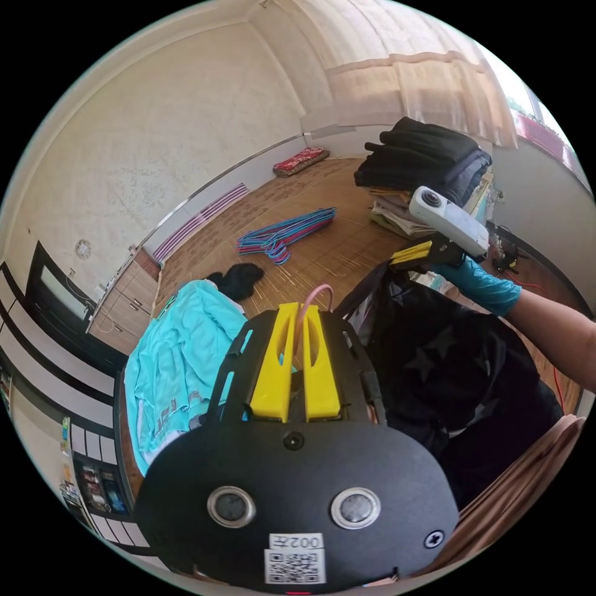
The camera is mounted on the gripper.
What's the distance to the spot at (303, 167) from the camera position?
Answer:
1619 mm.
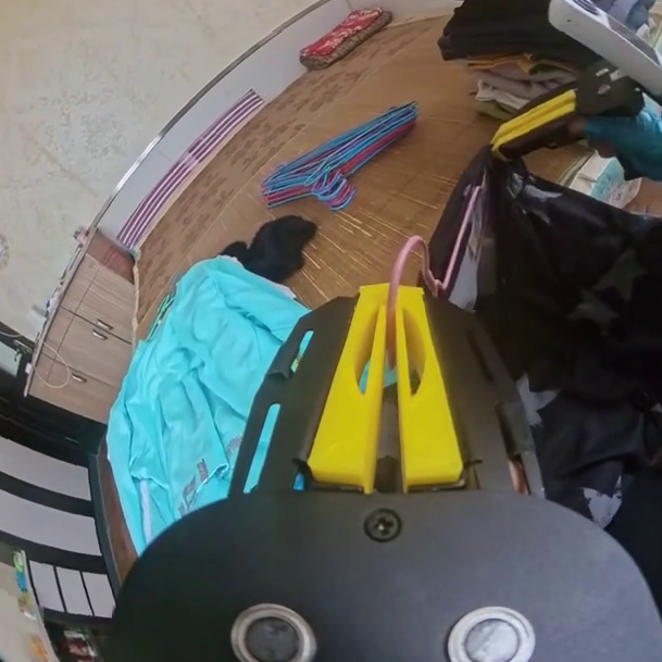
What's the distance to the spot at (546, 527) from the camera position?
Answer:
43 mm.
